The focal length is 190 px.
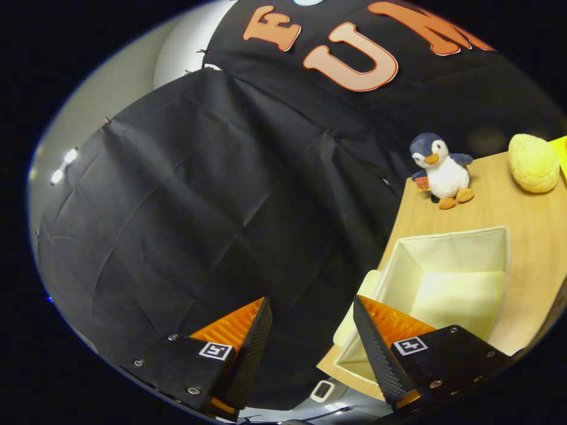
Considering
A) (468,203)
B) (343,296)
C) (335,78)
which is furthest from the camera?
(343,296)

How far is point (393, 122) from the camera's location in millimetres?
595

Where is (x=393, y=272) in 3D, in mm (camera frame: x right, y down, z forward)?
(179, 114, 269)

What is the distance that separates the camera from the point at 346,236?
2.973 feet

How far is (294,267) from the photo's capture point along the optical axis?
761 mm

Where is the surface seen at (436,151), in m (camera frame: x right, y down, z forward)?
(0.365, -0.180, 0.342)

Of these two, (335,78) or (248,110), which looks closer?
(335,78)

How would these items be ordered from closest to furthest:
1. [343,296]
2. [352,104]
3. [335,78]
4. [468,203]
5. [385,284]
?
[385,284]
[468,203]
[335,78]
[352,104]
[343,296]

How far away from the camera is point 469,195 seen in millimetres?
334

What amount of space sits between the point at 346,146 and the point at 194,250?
82.0 cm

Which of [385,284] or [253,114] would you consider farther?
[253,114]

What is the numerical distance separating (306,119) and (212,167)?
19.12 inches

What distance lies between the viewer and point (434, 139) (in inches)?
13.56

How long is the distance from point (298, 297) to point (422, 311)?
0.55m

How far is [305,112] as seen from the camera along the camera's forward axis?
792mm

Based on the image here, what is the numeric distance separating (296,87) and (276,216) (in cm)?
67.9

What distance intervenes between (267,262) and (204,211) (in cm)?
32.9

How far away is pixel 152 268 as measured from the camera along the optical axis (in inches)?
22.63

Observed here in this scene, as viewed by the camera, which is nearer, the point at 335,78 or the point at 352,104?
the point at 335,78

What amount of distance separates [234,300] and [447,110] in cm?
109.3

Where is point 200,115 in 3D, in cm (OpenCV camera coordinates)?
(-41.4, -52.6, 76.1)

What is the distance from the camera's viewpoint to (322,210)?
863mm

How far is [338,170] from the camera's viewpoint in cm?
84.3
